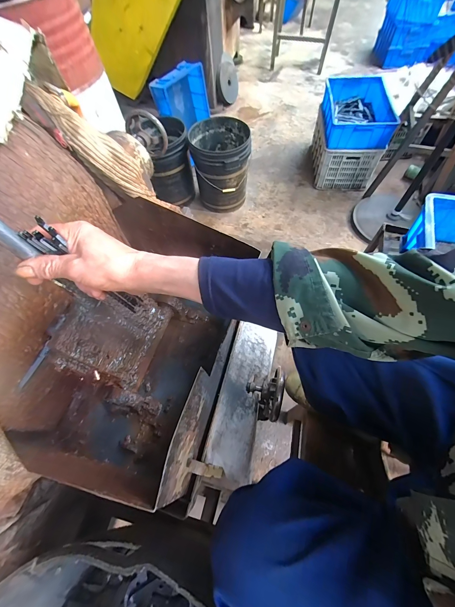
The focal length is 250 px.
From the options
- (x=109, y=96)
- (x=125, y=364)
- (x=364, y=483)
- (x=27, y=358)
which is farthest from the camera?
(x=109, y=96)

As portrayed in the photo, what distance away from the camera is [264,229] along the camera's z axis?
168.4 cm

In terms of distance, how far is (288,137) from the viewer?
91.68 inches

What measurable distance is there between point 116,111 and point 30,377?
179.5 cm

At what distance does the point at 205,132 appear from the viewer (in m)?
1.63

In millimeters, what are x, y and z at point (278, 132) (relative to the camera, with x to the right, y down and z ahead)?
(471, -1595, 2363)

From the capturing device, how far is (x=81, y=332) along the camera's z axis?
373mm

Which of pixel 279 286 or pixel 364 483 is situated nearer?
pixel 279 286

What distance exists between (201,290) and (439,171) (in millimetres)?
2049

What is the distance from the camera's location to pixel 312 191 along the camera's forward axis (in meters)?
1.81

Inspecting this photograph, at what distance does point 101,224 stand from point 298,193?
1668 mm

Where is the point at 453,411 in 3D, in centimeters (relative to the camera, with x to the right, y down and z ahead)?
(26.2, 12.5, 29.4)

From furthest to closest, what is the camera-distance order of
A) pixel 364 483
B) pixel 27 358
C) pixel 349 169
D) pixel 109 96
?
pixel 349 169
pixel 109 96
pixel 364 483
pixel 27 358

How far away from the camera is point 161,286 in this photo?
0.28 m

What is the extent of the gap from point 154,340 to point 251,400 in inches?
9.17

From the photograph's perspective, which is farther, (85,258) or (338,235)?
(338,235)

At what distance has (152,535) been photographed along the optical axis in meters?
0.35

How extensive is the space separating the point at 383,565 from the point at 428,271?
0.920 feet

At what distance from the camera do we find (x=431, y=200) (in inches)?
24.06

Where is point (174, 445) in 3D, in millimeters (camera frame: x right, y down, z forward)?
(-65, 174, 311)

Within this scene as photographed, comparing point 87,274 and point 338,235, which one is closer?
point 87,274

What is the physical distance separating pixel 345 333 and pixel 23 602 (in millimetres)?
557

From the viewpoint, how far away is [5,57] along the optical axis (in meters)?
0.36
